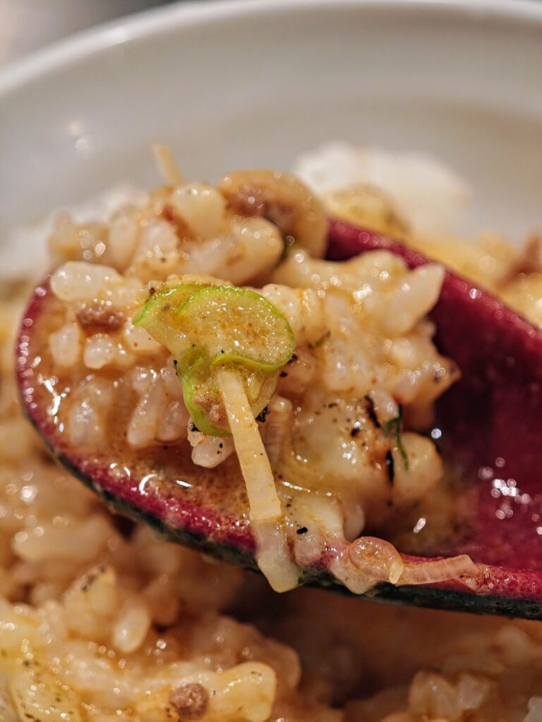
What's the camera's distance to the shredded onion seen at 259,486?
0.098 m
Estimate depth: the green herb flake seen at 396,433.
0.110 m
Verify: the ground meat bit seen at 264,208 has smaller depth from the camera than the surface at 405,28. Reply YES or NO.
YES
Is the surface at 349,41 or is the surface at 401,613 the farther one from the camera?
the surface at 349,41
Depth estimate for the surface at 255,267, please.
0.113 m
